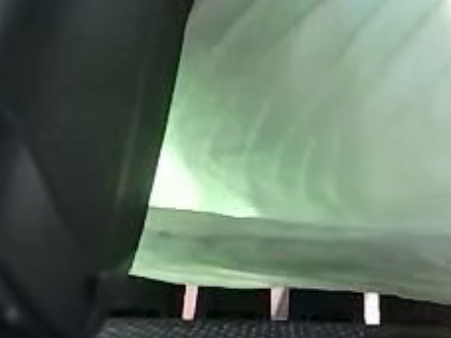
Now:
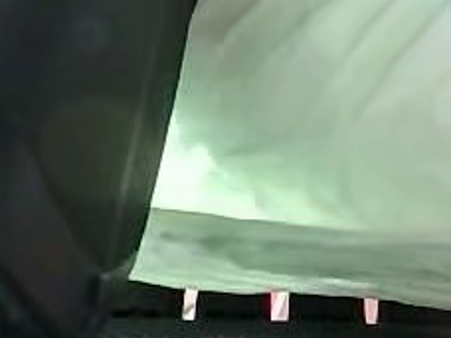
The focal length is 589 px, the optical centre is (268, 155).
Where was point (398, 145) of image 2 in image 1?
moved
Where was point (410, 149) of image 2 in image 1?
moved
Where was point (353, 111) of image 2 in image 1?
moved
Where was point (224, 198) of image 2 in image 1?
moved
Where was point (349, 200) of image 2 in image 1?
moved
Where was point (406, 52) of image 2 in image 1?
moved
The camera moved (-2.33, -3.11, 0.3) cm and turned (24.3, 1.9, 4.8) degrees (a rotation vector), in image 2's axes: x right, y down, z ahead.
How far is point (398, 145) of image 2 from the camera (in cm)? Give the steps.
In image 1: it moved, so can't triangulate
Depth ≈ 8.4 cm
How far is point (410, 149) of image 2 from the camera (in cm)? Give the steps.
In image 1: it moved, so can't triangulate
Depth ≈ 8.4 cm
